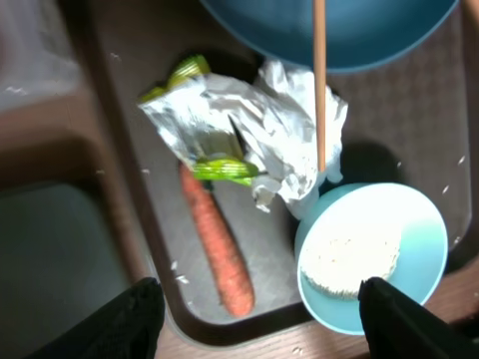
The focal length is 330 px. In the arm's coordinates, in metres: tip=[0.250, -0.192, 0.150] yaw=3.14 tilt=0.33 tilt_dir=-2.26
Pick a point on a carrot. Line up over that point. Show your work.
Carrot: pixel (230, 270)
Where the gripper would land: (216, 187)
Gap right in the image: about 0.009 m
Gap up in the image: about -0.062 m
Image right, in the arm's axes = (cos(yaw), sin(yaw)) = (cos(3.14), sin(3.14)) = (-1.000, 0.002)
Image up, in the arm's axes = (-sin(yaw), cos(yaw)) = (-0.002, -1.000)
Move = gap right * image right + gap up * image up = 0.009 * (-1.000, 0.002) + (-0.062) * (-0.002, -1.000) = (-0.009, 0.062) m
Goal = tip + move = (0.250, -0.192) + (-0.009, 0.062) = (0.241, -0.130) m
Length of the move = sqrt((-0.009)^2 + 0.062^2) = 0.063 m
Lined up already (within 0.02 m)? 0.063 >= 0.02, so no
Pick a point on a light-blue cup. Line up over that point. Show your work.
Light-blue cup: pixel (369, 203)
Where the gripper would land: (216, 187)
Gap right in the image: about 0.119 m
Gap up in the image: about -0.017 m
Image right, in the arm's axes = (cos(yaw), sin(yaw)) = (cos(3.14), sin(3.14)) = (-1.000, 0.002)
Image up, in the arm's axes = (-sin(yaw), cos(yaw)) = (-0.002, -1.000)
Move = gap right * image right + gap up * image up = 0.119 * (-1.000, 0.002) + (-0.017) * (-0.002, -1.000) = (-0.119, 0.017) m
Goal = tip + move = (0.250, -0.192) + (-0.119, 0.017) = (0.131, -0.175) m
Length of the move = sqrt((-0.119)^2 + 0.017^2) = 0.120 m
Lined up already (within 0.02 m)? 0.120 >= 0.02, so no
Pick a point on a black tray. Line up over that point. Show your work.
Black tray: pixel (418, 133)
Where the gripper would land: (216, 187)
Gap right in the image: about 0.172 m
Gap up in the image: about 0.037 m
Image right, in the arm's axes = (cos(yaw), sin(yaw)) = (cos(3.14), sin(3.14)) = (-1.000, 0.002)
Image up, in the arm's axes = (-sin(yaw), cos(yaw)) = (-0.002, -1.000)
Move = gap right * image right + gap up * image up = 0.172 * (-1.000, 0.002) + 0.037 * (-0.002, -1.000) = (-0.172, -0.037) m
Goal = tip + move = (0.250, -0.192) + (-0.172, -0.037) = (0.078, -0.229) m
Length of the move = sqrt((-0.172)^2 + (-0.037)^2) = 0.176 m
Lined up already (within 0.02 m)? 0.176 >= 0.02, so no
